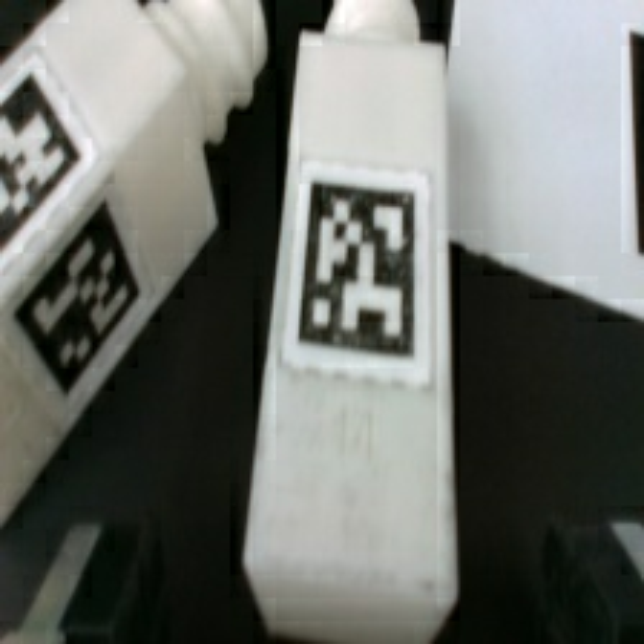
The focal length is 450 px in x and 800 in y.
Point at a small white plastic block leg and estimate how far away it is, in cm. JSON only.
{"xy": [352, 536], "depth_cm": 6.5}
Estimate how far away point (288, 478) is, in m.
0.068
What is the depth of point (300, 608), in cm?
7.3
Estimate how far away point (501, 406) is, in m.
0.105
